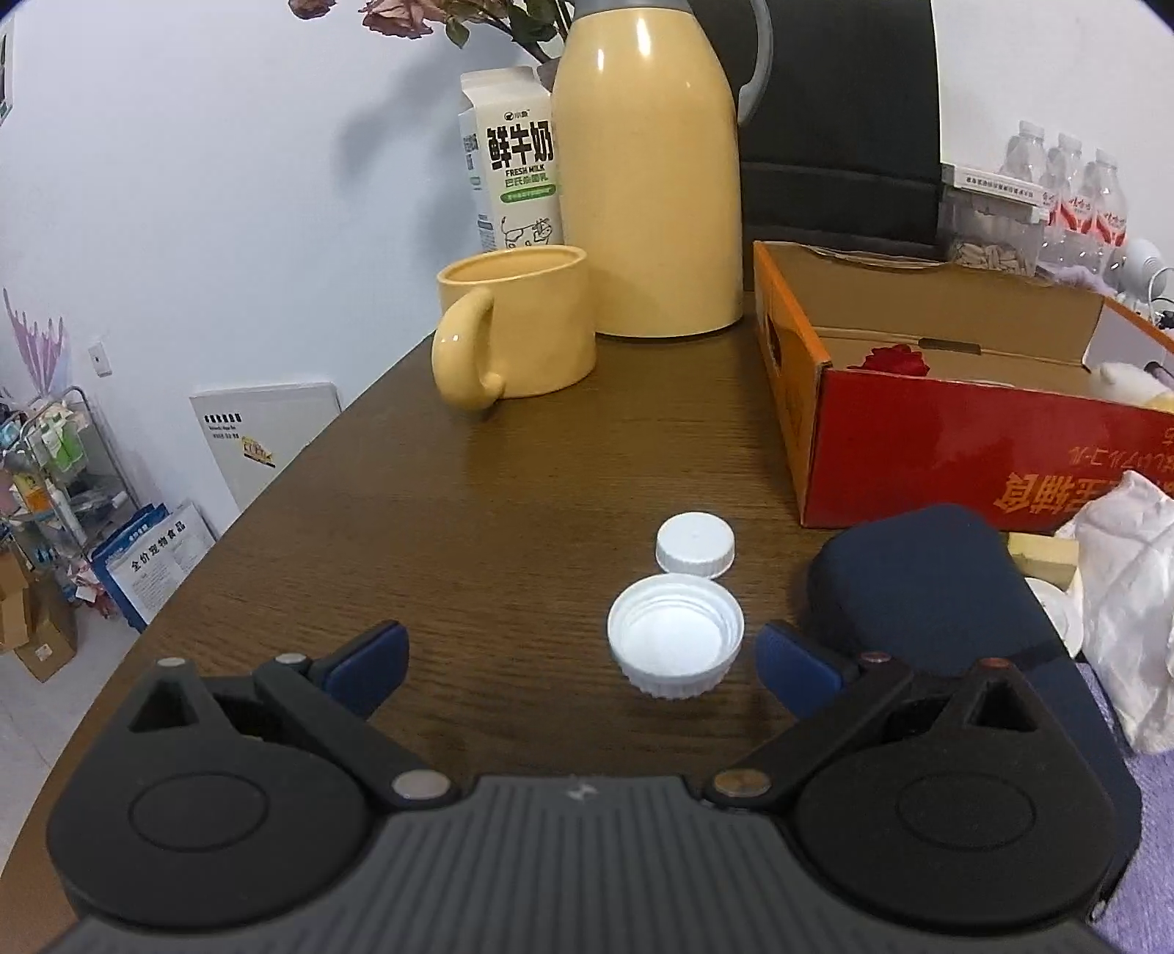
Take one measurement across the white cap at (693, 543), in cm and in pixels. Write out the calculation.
Actual size ≈ 2.9 cm
Endpoints: (657, 538), (734, 550)
Size in pixels = √((734 - 657)² + (550 - 538)²) = 78 px
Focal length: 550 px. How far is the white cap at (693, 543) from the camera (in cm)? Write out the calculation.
Depth = focal length · actual size / size in pixels = 550 · 2.9 / 78 = 20.4 cm
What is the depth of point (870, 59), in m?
0.321
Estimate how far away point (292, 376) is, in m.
0.823
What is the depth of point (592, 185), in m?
0.332
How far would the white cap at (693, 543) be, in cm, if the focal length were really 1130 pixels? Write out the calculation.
Depth = focal length · actual size / size in pixels = 1130 · 2.9 / 78 = 42.0 cm
